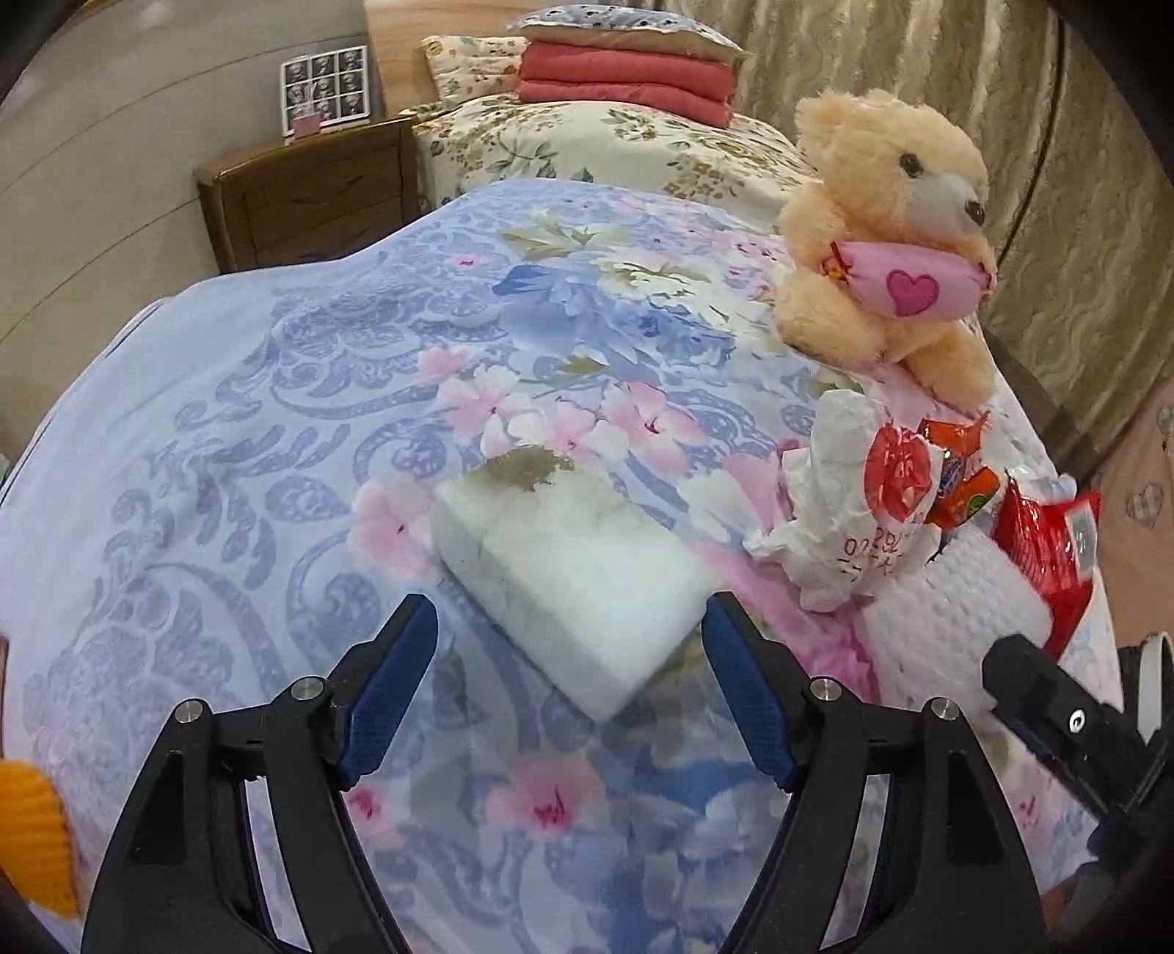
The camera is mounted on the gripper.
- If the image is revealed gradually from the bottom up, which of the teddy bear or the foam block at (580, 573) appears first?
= the foam block
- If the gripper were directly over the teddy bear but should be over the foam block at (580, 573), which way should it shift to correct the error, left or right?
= left
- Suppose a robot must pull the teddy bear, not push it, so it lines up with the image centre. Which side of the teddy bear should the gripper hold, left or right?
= left
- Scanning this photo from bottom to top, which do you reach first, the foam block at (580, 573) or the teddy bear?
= the foam block
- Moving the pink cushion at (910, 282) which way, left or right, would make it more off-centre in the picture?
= right
